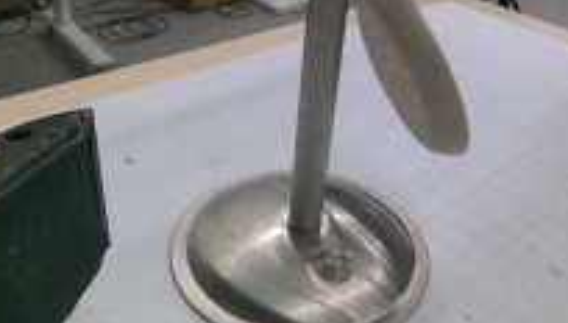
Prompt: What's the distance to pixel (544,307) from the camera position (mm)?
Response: 334

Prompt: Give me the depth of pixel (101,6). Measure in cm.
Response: 237.0

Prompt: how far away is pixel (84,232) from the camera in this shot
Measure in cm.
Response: 8.8

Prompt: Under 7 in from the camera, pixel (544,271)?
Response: no

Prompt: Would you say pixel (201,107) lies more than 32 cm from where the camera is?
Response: yes

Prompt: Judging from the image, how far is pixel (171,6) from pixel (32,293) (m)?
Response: 2.474

